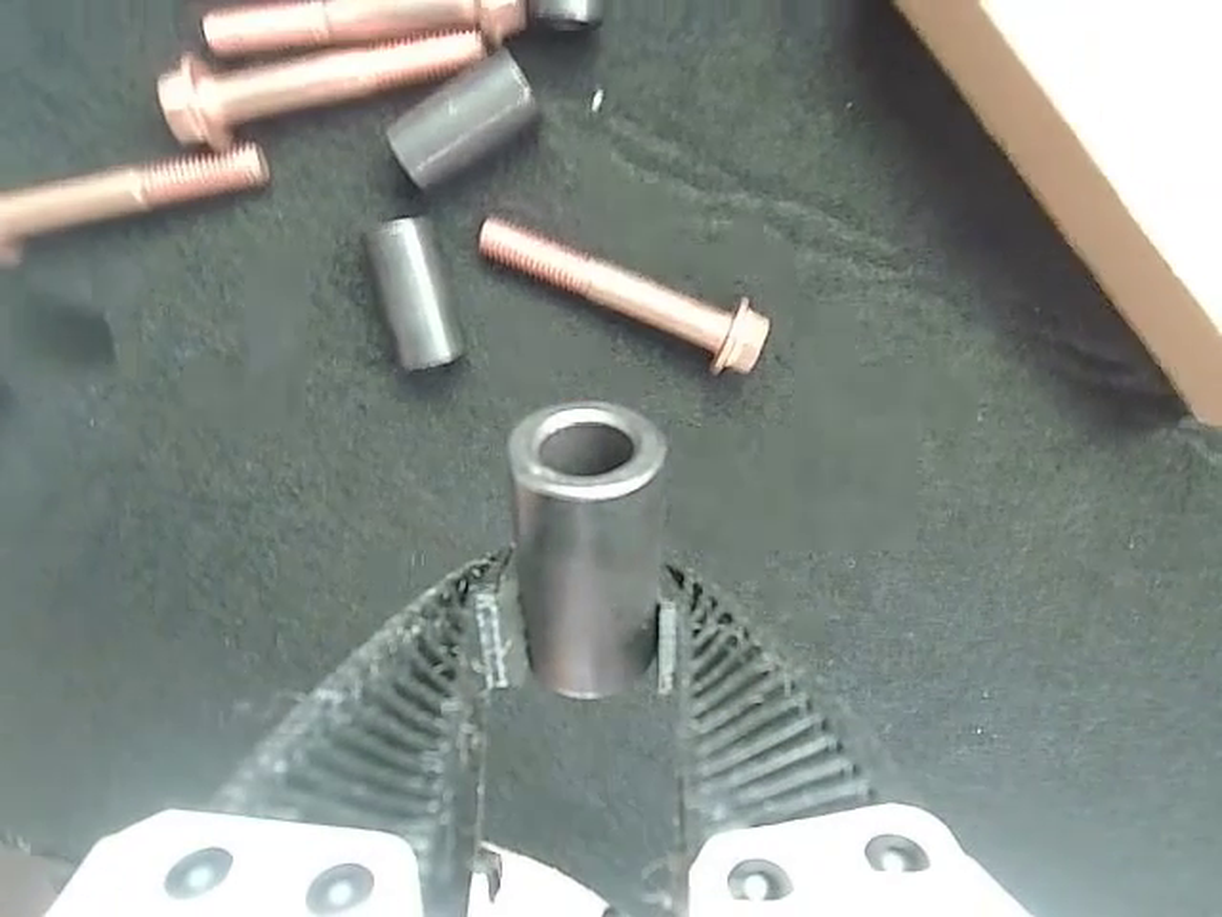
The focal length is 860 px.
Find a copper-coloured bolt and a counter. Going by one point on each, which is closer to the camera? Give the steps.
Copper-coloured bolt: at (621, 291), depth ~ 22.2 cm
Counter: at (919, 574), depth ~ 24.9 cm
Depths: 22.2 < 24.9
Answer: copper-coloured bolt
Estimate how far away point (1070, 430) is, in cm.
24.1
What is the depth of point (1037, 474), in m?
0.243
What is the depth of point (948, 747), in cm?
26.1
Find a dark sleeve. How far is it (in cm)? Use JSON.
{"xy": [585, 499], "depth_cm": 10.3}
